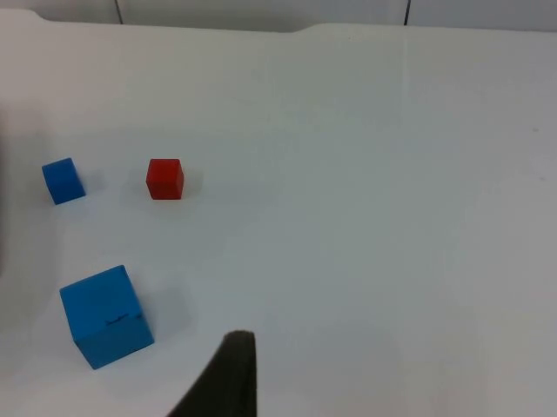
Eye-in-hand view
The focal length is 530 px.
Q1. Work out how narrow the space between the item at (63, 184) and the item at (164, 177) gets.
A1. Approximately 6.5 centimeters

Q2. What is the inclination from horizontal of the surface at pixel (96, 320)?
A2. Approximately 2°

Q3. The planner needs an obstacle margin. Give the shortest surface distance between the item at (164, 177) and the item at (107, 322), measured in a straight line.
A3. Approximately 11.4 centimeters

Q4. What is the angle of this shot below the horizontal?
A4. Approximately 48°

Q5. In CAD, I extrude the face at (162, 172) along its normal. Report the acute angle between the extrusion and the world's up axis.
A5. Approximately 3°

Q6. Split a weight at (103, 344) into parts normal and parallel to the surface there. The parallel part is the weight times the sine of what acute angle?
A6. Approximately 89°

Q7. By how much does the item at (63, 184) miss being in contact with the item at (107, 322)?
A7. Approximately 13.7 centimeters

